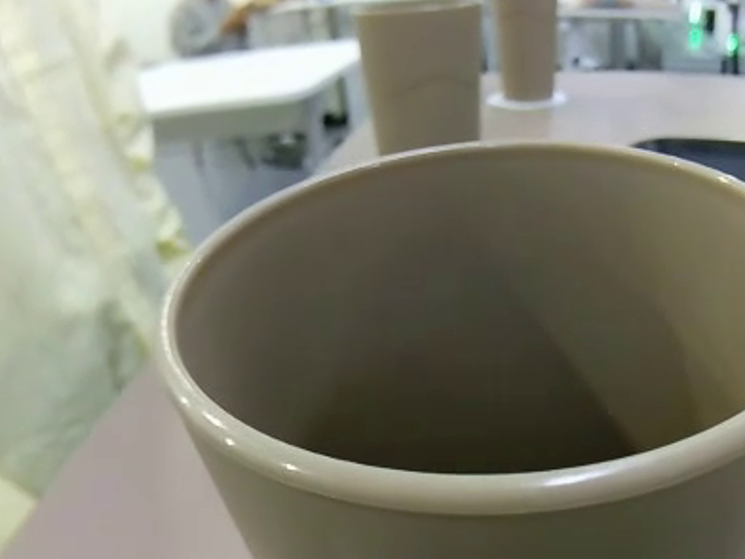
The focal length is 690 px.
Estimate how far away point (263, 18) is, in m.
3.282
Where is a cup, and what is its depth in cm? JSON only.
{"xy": [420, 46], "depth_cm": 39.6}
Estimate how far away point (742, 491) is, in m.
0.064
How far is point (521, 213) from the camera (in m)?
0.116
